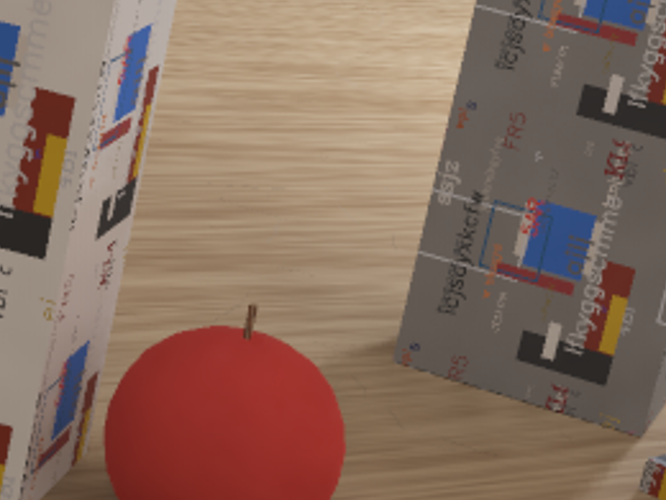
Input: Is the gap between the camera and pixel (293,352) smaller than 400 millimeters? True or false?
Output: False.
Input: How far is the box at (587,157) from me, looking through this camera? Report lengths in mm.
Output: About 944 millimeters.
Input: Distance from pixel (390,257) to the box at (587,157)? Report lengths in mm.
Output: About 189 millimeters.
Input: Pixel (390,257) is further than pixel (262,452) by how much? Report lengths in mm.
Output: About 380 millimeters.
